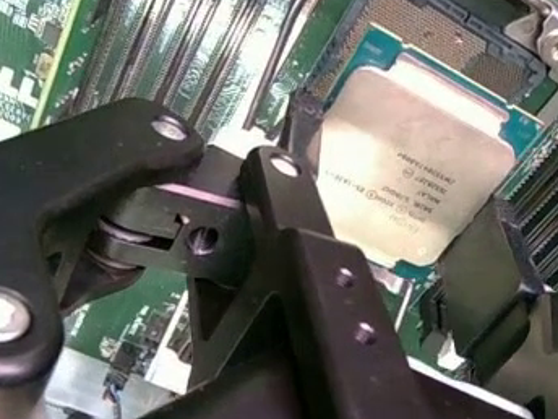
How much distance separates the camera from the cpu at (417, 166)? Looks like 14.4 cm.
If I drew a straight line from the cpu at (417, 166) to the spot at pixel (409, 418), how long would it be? ~8.4 cm
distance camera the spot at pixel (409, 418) 6.8 cm, roughly.
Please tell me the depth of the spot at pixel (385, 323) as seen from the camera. 8.1 cm from the camera.
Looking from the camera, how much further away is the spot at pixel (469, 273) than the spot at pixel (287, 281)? By about 5.8 cm.
